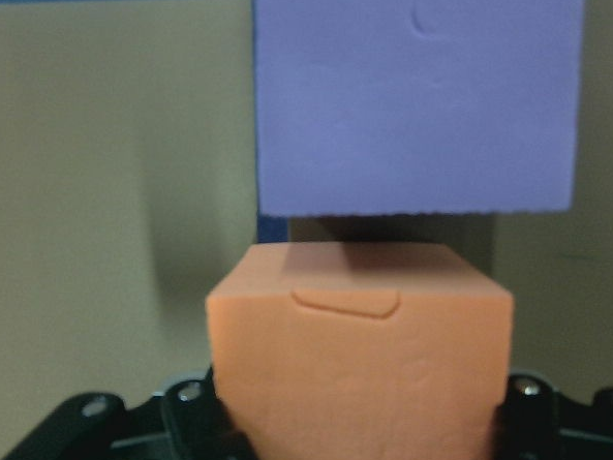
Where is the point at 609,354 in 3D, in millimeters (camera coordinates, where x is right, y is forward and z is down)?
(99, 157, 41)

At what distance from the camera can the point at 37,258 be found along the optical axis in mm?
162

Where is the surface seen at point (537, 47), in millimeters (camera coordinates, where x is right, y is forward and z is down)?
(41, 85, -32)

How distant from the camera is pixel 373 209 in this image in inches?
3.55

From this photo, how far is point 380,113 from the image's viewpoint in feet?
0.287

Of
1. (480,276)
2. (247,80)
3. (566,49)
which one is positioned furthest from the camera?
(247,80)

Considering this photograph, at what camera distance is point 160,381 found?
166mm

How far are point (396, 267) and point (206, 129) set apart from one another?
7.5cm

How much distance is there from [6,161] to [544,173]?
157 mm

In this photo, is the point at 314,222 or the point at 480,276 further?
the point at 314,222

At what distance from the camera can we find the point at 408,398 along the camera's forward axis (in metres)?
0.100

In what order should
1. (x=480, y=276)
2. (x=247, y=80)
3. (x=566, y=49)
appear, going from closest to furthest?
1. (x=566, y=49)
2. (x=480, y=276)
3. (x=247, y=80)

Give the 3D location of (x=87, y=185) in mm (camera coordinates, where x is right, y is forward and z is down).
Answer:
(-71, 157, -14)

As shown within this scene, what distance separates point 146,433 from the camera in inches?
3.95

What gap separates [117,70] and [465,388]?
134 millimetres

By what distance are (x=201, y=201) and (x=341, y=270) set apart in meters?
0.062

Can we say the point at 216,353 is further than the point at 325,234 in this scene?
No

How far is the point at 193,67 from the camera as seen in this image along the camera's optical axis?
0.150m

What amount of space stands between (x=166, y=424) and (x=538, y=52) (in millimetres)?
100

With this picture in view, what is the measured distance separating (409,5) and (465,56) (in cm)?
1.3

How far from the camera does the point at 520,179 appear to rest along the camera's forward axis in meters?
0.088

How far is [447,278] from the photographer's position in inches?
4.29
